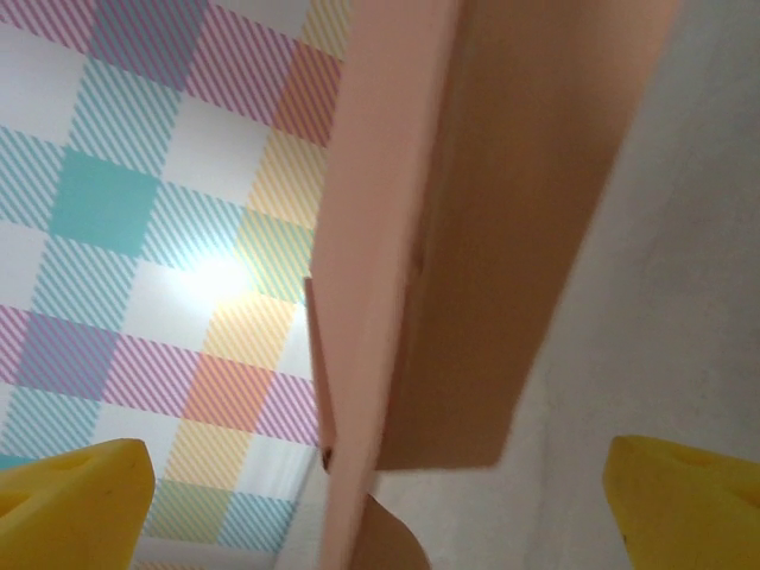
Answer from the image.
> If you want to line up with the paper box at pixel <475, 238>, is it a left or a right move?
Right.
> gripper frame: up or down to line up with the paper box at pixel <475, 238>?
Up.
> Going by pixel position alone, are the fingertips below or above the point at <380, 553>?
Above.
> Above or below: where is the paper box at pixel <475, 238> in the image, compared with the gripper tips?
Above.
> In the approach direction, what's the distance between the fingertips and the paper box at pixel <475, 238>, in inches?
0.6 in.
